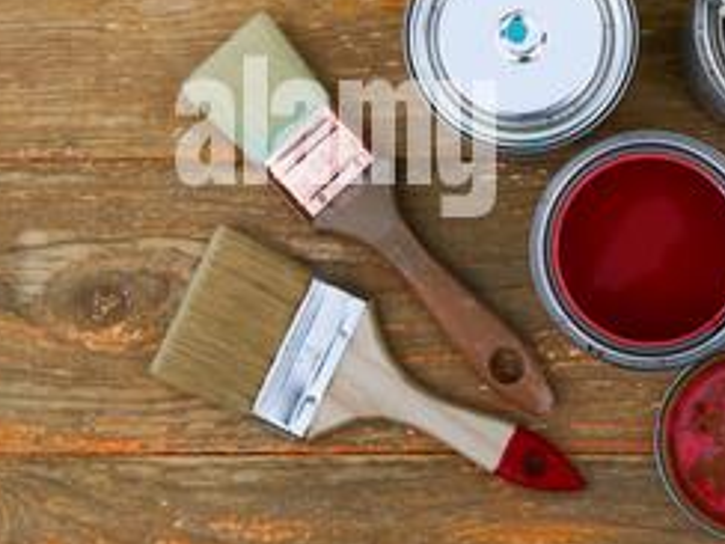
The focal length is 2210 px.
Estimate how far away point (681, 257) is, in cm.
101.0
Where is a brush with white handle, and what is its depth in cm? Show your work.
Pixel: (322, 364)
Endpoints: (185, 298), (580, 486)
Span in pixels = √((580 - 185)² + (486 - 298)²) = 437 px
True span ≈ 20.6 cm
Depth = focal length · true span / span in pixels = 2210 · 20.6 / 437 = 104.2 cm
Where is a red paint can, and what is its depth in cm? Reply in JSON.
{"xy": [652, 251], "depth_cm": 101.2}
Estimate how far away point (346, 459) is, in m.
1.060
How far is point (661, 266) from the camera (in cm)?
101.2
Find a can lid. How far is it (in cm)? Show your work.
Pixel: (521, 37)
Endpoints: (408, 19), (634, 52)
Span in pixels = √((634 - 408)² + (52 - 19)²) = 228 px
True span ≈ 10.6 cm
Depth = focal length · true span / span in pixels = 2210 · 10.6 / 228 = 102.7 cm
